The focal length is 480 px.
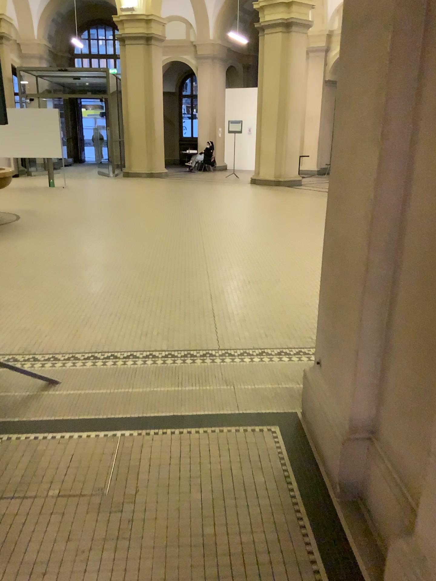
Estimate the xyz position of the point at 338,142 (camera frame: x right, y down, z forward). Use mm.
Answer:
(493, -574, 1965)

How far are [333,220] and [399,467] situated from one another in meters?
0.99

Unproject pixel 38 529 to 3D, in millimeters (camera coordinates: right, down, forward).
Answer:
(-648, 888, 1753)

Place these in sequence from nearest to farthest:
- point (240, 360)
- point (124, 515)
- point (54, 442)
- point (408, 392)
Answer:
point (408, 392)
point (124, 515)
point (54, 442)
point (240, 360)

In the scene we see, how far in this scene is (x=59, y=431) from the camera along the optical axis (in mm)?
2324

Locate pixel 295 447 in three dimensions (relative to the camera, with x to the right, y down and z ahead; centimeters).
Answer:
(36, 76, 224)

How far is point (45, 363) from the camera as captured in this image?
9.91 feet

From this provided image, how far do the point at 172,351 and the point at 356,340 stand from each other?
5.43 ft

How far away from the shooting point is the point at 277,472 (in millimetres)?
2064

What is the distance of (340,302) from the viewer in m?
1.99

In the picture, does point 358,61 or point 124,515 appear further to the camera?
point 124,515

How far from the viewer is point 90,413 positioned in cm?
248

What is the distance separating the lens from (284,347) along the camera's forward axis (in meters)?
3.26

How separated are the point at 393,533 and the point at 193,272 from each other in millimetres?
3521

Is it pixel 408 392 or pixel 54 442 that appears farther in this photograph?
pixel 54 442

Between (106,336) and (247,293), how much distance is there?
141cm

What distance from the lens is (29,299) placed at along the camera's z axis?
4109 millimetres

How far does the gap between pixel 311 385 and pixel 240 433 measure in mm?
413

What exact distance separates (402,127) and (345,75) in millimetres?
410

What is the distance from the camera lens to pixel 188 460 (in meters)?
2.13

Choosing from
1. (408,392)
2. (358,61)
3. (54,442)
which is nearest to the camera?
(408,392)

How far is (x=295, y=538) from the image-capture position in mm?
1729

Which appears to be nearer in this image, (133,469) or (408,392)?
(408,392)
